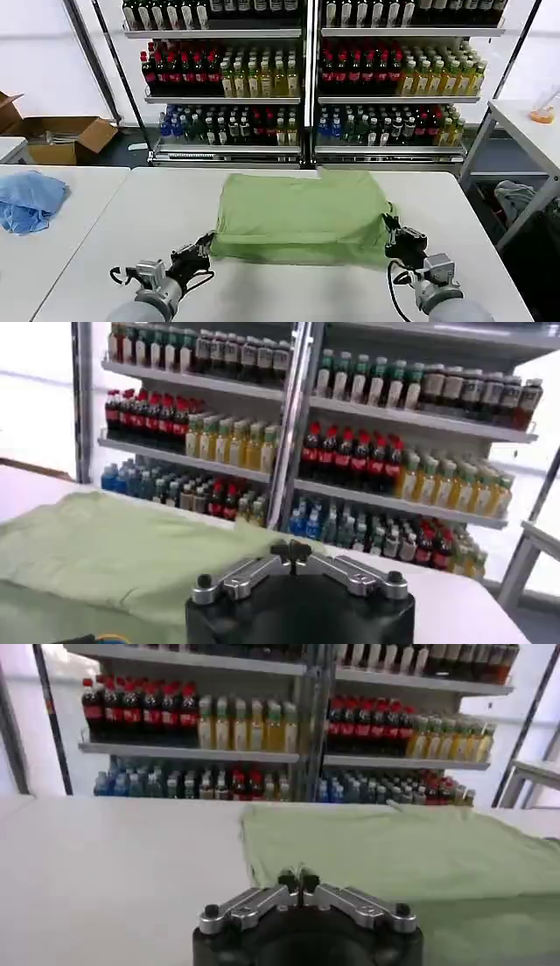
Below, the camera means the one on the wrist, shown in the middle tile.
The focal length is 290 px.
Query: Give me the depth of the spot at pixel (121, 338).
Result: 1.32 meters.
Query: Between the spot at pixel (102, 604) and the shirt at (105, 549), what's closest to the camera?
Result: The spot at pixel (102, 604).
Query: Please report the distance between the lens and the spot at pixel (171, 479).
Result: 1.49 meters.
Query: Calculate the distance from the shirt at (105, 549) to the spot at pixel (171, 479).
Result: 1.10 meters.
